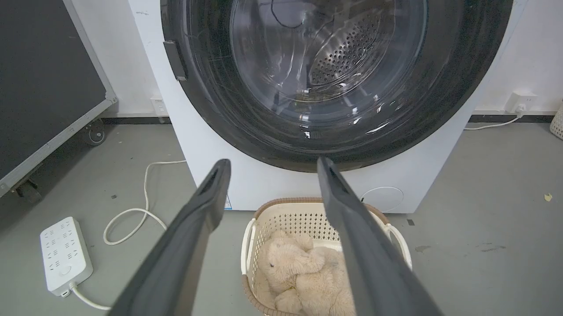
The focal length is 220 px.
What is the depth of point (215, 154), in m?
0.49
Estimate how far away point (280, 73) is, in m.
0.41
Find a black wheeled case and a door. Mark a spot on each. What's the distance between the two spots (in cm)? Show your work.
Black wheeled case: pixel (44, 78), depth ≈ 70.6 cm
Door: pixel (220, 109), depth ≈ 38.8 cm
Difference in the image plane ≈ 74.3 cm
Depth difference = 70.6 - 38.8 = 31.8 cm
Straight-line distance = sqrt(difference in the image plane^2 + depth difference^2) = sqrt(74.3^2 + 31.8^2) = 80.8 cm
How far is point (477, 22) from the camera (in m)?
0.27
